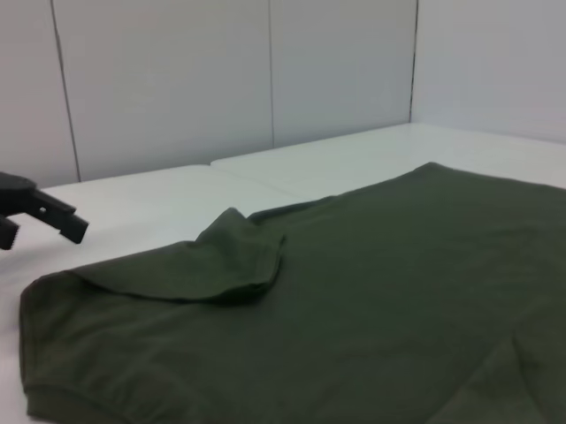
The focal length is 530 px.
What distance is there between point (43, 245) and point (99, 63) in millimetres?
396

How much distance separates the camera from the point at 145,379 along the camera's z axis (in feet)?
1.174

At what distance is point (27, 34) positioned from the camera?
81.5cm

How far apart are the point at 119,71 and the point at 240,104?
0.243 metres

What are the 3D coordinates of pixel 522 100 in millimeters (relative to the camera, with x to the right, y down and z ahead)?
(476, -232, 1100)

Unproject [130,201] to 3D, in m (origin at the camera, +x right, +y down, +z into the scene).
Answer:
(-0.224, -0.017, 0.763)

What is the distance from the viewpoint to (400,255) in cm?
55.2

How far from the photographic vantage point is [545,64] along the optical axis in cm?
104.5

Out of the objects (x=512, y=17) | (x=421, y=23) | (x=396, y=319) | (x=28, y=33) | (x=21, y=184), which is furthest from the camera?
(x=421, y=23)

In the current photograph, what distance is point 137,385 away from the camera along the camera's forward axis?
0.352m

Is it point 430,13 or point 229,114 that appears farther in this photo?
point 430,13

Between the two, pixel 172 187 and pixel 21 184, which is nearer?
pixel 21 184

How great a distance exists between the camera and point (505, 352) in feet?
1.255

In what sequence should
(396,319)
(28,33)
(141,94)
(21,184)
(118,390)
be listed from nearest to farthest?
(118,390) → (396,319) → (21,184) → (28,33) → (141,94)

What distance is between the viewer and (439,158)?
38.28 inches

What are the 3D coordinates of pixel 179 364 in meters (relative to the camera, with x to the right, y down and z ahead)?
(-0.076, 0.105, 0.374)

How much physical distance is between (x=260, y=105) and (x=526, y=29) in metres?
0.541

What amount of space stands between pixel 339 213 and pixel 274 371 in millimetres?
345

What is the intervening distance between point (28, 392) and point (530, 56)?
105.1 cm

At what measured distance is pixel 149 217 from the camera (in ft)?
2.282

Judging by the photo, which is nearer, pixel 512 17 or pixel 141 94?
pixel 141 94

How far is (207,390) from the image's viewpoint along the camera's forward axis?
347 millimetres

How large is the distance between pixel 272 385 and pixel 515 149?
0.829 m
